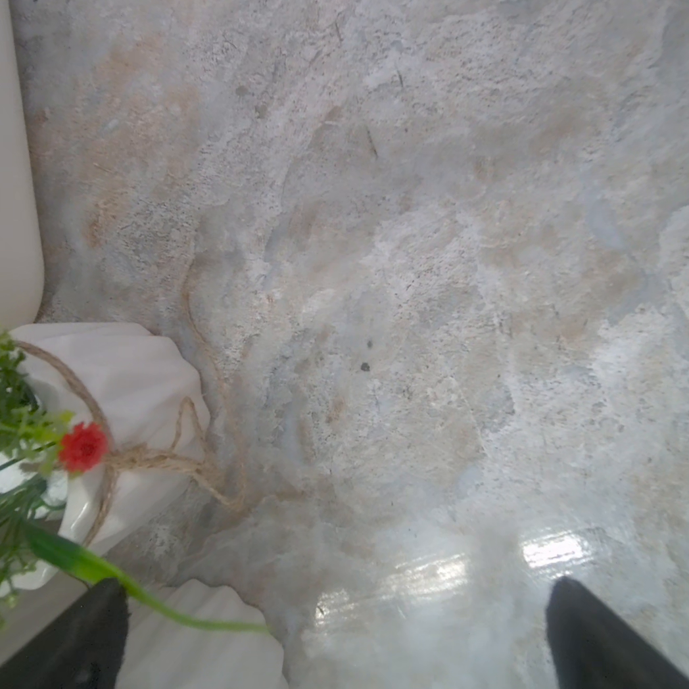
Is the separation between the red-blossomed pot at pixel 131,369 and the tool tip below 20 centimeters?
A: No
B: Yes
B

